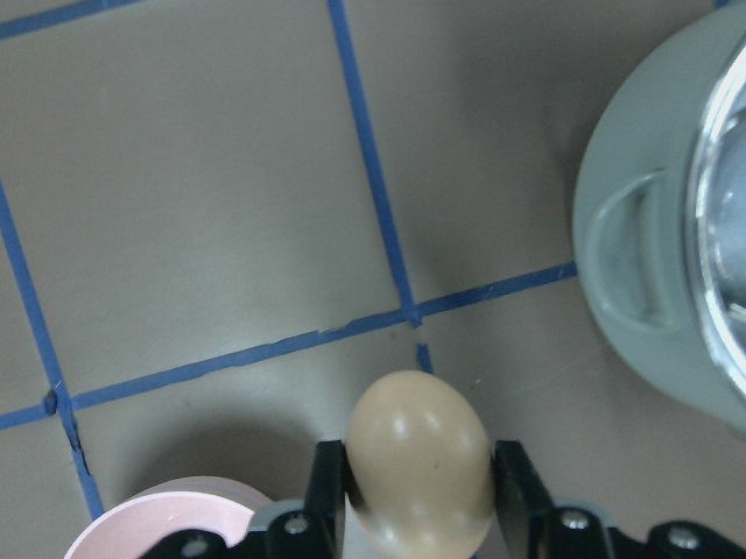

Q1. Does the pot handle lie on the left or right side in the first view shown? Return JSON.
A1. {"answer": "right"}

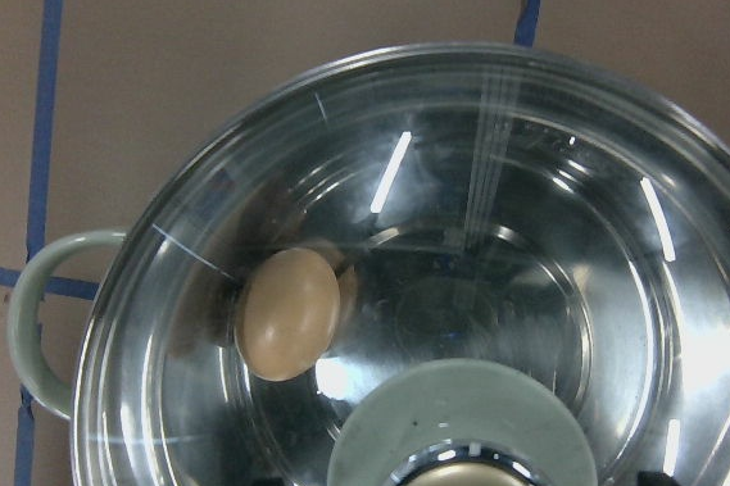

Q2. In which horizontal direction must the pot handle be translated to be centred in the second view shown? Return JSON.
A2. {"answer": "right"}

